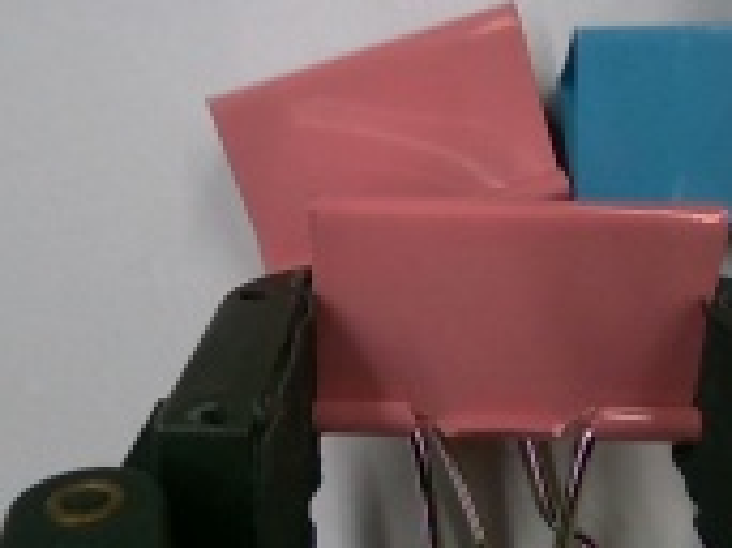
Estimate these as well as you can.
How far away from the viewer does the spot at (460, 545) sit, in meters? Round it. Approximately 0.11 m.
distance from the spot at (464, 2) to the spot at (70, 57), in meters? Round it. Approximately 0.06 m.
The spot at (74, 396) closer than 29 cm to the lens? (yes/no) Yes.
